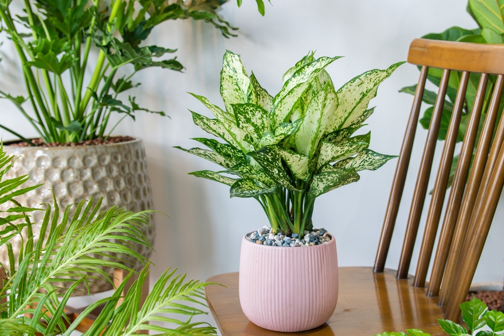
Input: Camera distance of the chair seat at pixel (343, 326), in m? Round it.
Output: 1.19 metres
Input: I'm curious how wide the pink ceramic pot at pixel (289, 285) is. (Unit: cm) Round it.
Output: 15 centimetres
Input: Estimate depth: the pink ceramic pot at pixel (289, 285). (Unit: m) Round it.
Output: 1.13 metres
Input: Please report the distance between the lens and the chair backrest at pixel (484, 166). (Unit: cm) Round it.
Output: 129 centimetres
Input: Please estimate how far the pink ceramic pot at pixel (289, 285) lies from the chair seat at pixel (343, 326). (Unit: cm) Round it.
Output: 13 centimetres
